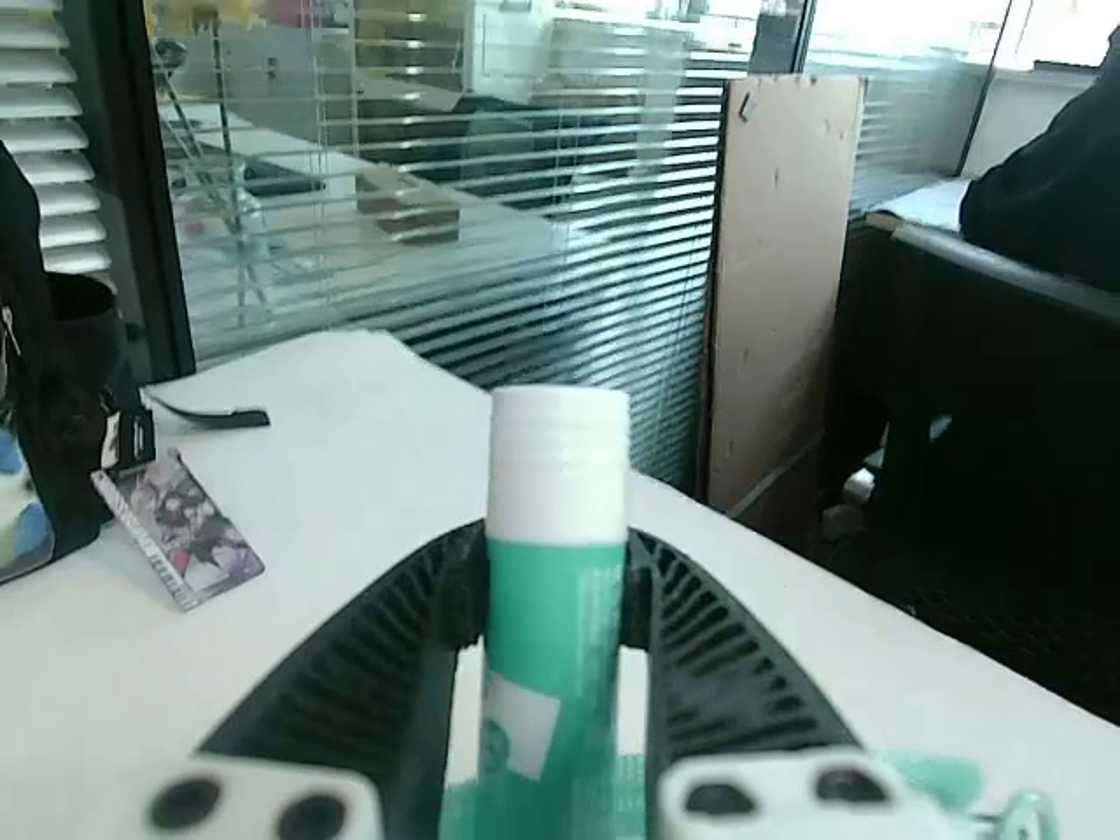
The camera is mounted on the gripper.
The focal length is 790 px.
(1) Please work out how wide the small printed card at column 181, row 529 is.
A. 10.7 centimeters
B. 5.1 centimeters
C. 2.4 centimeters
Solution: B
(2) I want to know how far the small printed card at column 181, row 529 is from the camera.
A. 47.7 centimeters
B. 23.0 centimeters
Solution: A
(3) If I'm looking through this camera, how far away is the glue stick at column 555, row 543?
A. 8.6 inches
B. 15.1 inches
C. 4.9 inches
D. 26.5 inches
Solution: C
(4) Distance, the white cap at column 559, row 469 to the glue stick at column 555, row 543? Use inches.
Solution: 0.5 inches
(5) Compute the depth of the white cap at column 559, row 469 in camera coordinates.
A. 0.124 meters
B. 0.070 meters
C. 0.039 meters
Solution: A
